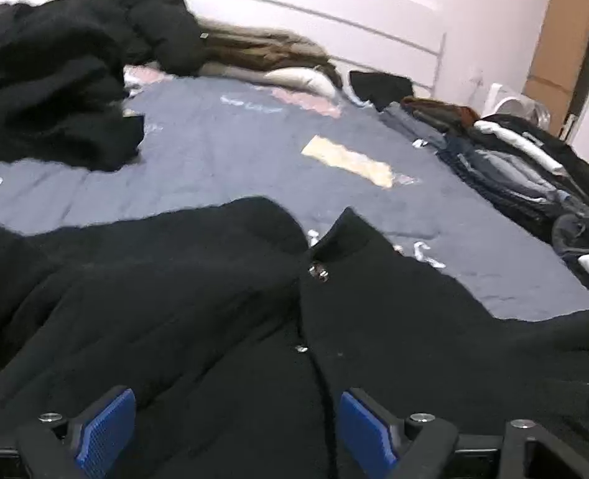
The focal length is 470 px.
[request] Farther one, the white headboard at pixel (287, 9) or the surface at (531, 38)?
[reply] the surface at (531, 38)
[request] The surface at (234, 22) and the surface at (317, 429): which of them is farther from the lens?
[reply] the surface at (234, 22)
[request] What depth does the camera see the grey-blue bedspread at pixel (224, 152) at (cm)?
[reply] 77.0 cm
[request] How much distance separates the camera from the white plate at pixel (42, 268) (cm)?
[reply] not in this picture
